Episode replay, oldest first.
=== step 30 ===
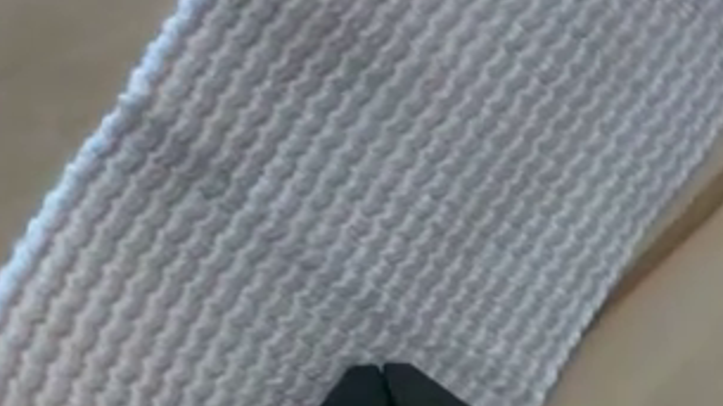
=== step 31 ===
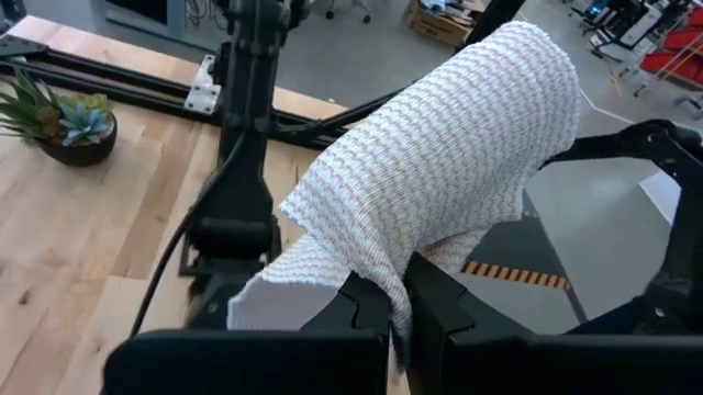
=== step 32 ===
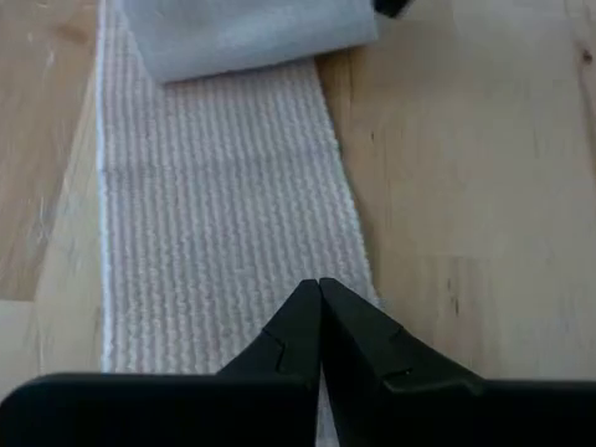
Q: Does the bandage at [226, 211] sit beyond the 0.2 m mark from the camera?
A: no
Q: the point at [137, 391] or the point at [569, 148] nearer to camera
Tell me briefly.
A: The point at [137, 391].
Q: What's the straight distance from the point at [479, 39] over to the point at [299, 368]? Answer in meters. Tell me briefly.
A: About 0.147 m.
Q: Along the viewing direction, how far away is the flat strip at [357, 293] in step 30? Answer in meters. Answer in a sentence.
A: The flat strip at [357, 293] in step 30 sits about 0.102 m away.
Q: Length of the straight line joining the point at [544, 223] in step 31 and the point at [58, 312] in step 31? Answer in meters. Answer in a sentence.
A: The distance is about 2.242 m.
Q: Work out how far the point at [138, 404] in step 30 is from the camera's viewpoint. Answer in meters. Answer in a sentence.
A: That's 0.093 m.
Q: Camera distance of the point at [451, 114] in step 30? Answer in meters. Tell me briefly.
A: 0.105 m.
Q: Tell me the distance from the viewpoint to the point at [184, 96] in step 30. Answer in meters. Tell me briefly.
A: Roughly 0.091 m.
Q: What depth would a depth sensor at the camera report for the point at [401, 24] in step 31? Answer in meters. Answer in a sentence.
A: It's about 3.443 m away.
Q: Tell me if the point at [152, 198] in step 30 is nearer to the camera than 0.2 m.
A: yes
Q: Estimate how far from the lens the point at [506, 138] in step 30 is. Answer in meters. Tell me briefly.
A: Maybe 0.108 m.
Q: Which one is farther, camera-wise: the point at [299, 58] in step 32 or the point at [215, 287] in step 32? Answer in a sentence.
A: I'd go with the point at [299, 58] in step 32.
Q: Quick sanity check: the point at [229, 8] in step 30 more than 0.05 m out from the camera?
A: yes
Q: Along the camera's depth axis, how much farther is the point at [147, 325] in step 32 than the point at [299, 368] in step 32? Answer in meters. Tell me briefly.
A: Estimated 0.047 m.
